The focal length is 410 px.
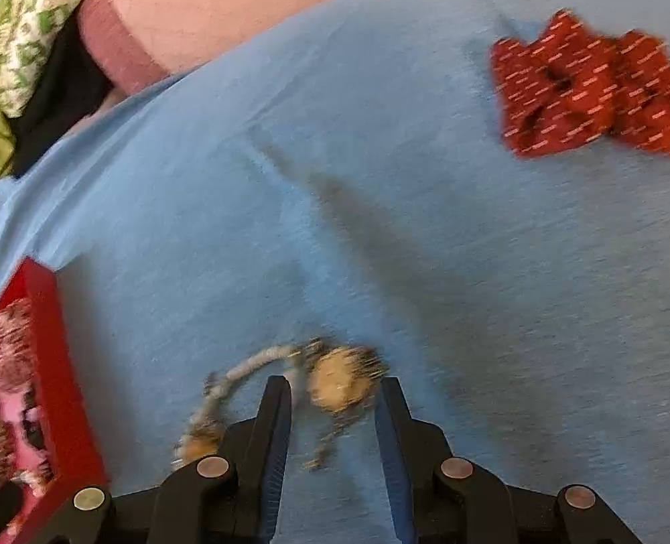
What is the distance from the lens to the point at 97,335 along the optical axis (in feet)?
0.812

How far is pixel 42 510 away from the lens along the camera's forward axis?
15.7cm

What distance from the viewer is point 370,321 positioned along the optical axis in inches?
6.24

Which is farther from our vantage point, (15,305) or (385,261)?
(15,305)

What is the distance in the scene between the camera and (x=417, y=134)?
0.191 meters

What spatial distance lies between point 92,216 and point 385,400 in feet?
1.125

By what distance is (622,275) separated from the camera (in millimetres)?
119

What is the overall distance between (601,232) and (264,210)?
16.3 centimetres

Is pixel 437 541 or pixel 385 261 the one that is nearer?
pixel 437 541

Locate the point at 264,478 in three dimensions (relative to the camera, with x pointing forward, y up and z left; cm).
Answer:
(7.5, -4.2, 1.4)

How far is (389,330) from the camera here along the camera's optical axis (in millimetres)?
153

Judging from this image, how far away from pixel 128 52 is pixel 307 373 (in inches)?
17.64

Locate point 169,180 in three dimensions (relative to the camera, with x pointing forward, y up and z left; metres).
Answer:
(0.286, 0.069, 0.123)

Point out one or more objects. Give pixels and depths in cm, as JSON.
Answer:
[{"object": "round gold pendant", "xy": [341, 386], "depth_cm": 15.2}, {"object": "blue cloth", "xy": [472, 256], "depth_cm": 15.1}]

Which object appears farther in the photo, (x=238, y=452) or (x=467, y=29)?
(x=467, y=29)

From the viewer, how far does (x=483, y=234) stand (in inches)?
5.99

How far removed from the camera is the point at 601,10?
0.558 feet

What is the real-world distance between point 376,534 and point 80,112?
62.4 centimetres
